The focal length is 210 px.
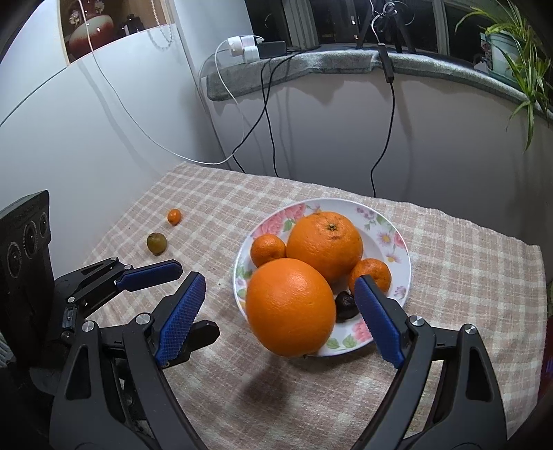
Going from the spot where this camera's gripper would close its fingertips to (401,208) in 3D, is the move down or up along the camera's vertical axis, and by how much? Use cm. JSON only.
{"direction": "up", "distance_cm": 5.1}

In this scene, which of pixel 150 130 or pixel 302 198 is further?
pixel 150 130

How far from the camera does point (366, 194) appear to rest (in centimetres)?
47.3

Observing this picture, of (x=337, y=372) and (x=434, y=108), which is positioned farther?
(x=434, y=108)

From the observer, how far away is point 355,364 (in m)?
0.150

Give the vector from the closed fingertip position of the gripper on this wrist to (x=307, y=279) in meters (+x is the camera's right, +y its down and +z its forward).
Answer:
(0.018, 0.003, 0.007)

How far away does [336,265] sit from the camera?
0.176 meters

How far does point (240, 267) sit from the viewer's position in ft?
0.712

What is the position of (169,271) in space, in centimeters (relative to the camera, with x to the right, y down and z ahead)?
(-9.1, 4.4, 15.9)

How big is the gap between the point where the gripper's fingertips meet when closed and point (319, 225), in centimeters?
7.8

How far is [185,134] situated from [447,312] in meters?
0.655

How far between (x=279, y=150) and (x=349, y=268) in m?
0.416

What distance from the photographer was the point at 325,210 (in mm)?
255

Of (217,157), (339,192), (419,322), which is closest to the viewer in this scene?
(419,322)

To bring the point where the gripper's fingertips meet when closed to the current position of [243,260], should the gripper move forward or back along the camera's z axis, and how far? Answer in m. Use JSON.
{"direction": "forward", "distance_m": 0.094}

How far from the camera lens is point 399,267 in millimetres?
178

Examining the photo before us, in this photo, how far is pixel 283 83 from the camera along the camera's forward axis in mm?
382

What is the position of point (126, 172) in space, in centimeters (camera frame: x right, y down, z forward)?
(-35.8, -11.0, 40.2)

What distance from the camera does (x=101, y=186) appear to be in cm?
35.3

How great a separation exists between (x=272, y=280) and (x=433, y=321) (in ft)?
0.561

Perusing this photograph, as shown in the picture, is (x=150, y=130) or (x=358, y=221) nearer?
(x=358, y=221)

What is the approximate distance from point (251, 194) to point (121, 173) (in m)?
0.329

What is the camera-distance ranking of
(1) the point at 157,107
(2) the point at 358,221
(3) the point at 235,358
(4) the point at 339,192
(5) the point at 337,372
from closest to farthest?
1. (5) the point at 337,372
2. (3) the point at 235,358
3. (2) the point at 358,221
4. (4) the point at 339,192
5. (1) the point at 157,107

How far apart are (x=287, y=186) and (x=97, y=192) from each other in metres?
0.420

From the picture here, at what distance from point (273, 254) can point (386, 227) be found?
12.5 centimetres

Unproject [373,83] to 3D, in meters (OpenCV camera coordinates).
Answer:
(0.166, -0.234, 0.290)

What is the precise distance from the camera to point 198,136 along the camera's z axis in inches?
21.85
